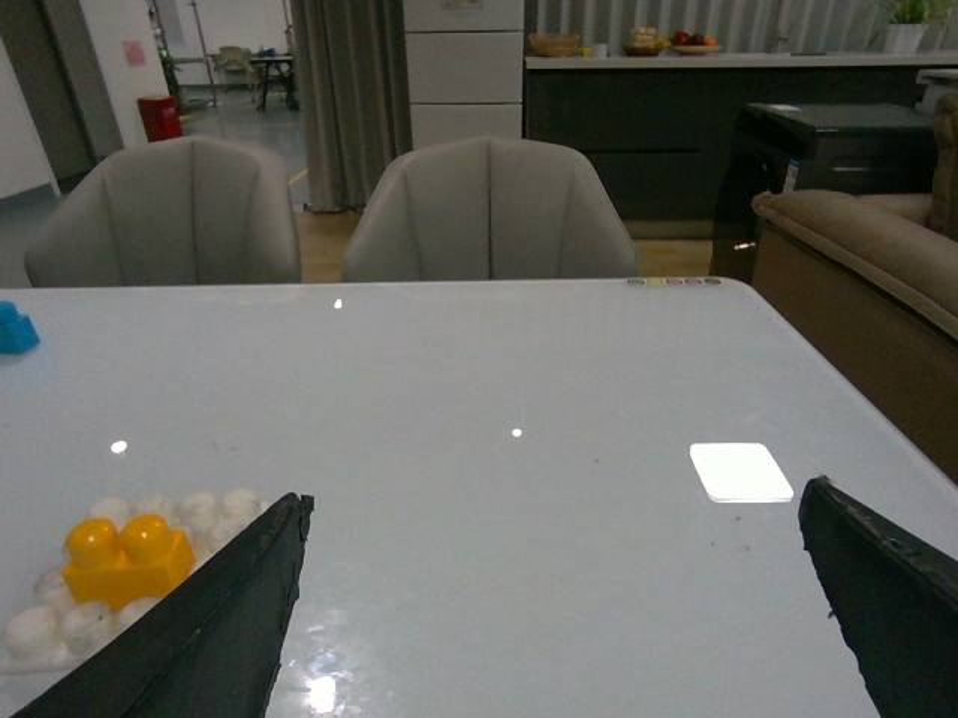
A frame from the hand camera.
Do the fingers need to come up or go down in the wrist cam's view to aim at the yellow block?
Down

Should the jaws be shifted right to match up with the yellow block? True or false?
False

How far in front of the tool tip does the yellow block sit along the gripper's pointing direction, ignoring sideways offset?
17.5 cm

